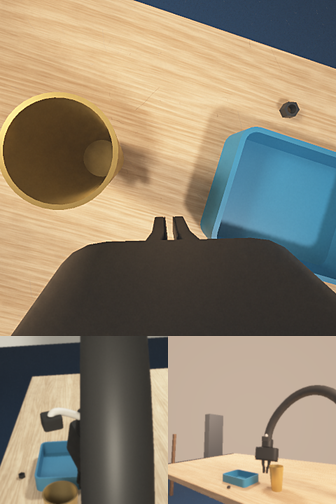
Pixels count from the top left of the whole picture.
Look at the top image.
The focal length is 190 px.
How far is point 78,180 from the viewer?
0.528ft

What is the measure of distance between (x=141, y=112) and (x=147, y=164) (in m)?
0.059

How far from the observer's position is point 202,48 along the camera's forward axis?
0.217 metres

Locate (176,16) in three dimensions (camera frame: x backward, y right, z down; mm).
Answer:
(-214, 9, -172)

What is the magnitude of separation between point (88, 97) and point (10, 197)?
0.138 metres

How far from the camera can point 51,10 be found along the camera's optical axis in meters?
0.198

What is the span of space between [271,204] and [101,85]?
0.236m

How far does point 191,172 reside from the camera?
0.714 feet

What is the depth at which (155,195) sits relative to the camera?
0.700 ft

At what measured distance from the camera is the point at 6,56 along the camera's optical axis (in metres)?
0.194

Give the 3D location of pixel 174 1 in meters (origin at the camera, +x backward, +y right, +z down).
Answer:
(-0.910, 0.030, -0.802)

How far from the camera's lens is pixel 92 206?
20.6 cm

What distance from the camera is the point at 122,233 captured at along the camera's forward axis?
8.25 inches
